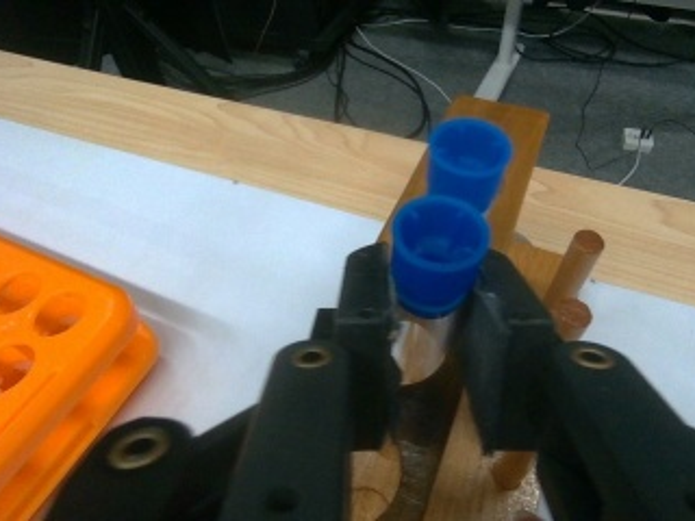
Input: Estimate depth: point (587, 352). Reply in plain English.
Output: The distance between the lens and point (587, 352) is 0.07 meters.
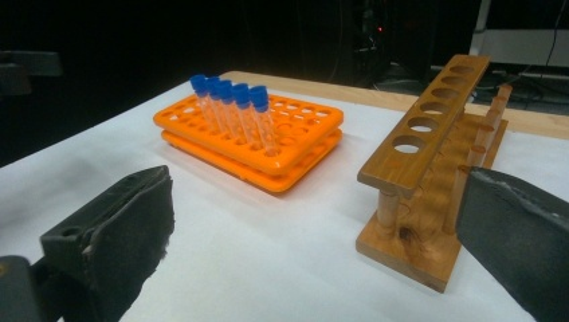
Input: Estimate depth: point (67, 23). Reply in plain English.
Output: The distance between the lens and point (67, 23) is 0.81 meters.
